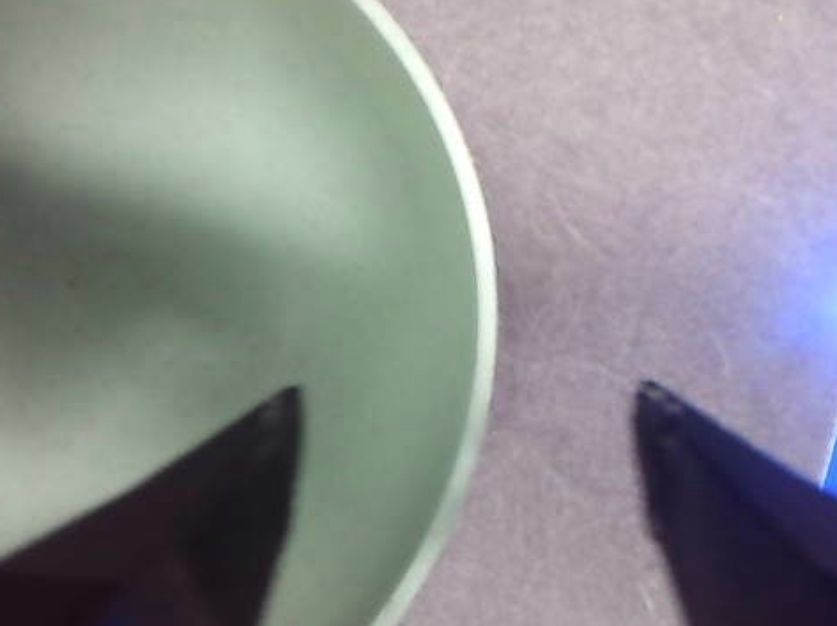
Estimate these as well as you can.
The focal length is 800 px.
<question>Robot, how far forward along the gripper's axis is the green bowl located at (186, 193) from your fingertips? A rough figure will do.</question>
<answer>~10 cm.</answer>
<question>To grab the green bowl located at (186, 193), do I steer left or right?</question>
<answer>Left.</answer>
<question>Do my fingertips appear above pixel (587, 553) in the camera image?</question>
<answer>Yes.</answer>
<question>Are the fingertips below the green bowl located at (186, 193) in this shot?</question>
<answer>Yes.</answer>
